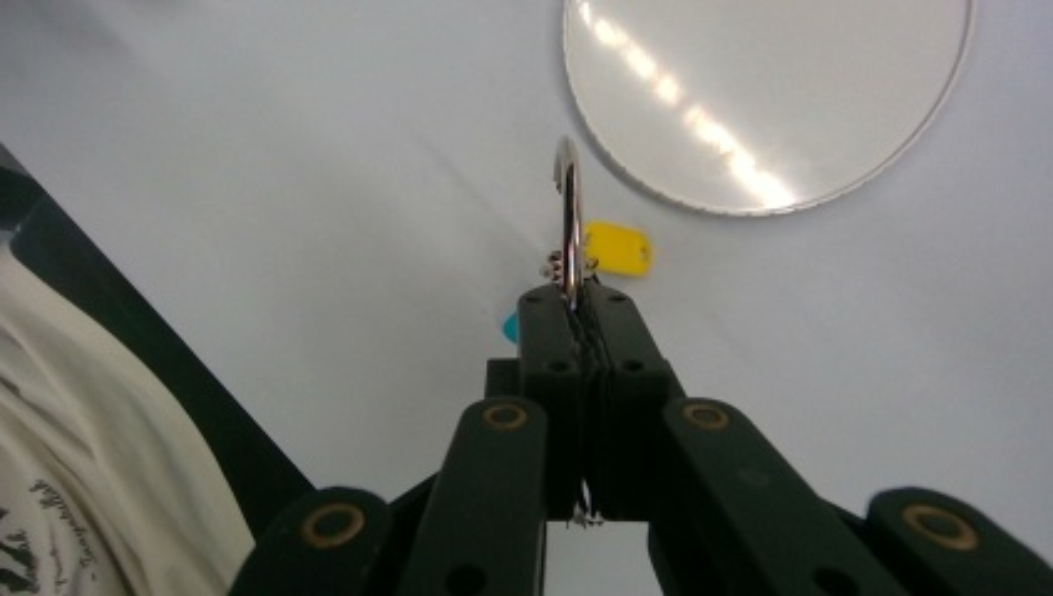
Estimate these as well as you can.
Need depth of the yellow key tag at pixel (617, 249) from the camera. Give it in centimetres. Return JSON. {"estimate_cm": 25.6}
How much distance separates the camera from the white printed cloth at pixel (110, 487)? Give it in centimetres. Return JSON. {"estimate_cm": 35.6}
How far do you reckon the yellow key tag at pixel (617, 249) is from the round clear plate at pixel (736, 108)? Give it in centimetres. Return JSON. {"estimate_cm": 8.1}
